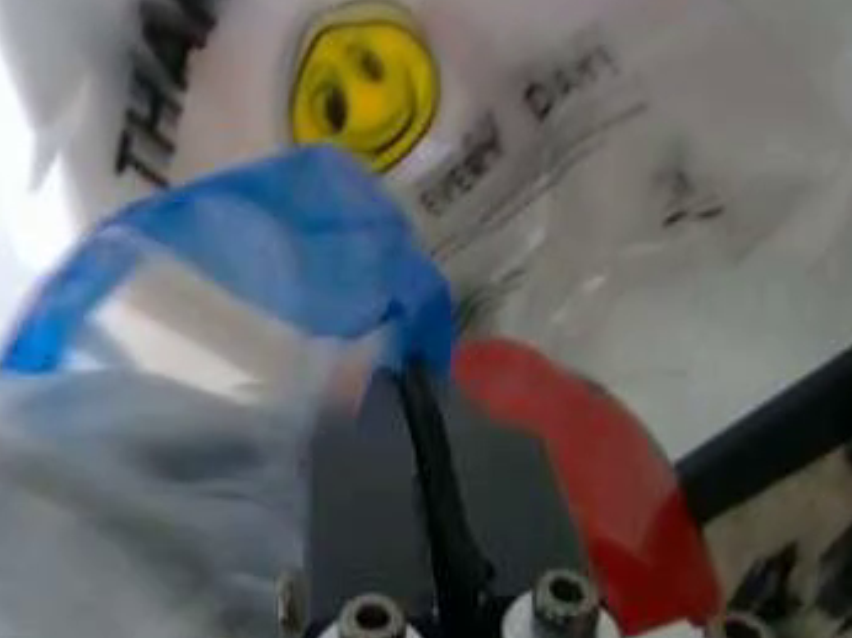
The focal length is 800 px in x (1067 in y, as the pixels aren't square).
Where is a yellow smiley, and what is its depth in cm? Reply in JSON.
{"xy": [363, 97], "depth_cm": 37.6}
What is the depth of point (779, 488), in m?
0.520
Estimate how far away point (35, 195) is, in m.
0.357
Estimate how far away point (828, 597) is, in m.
0.467
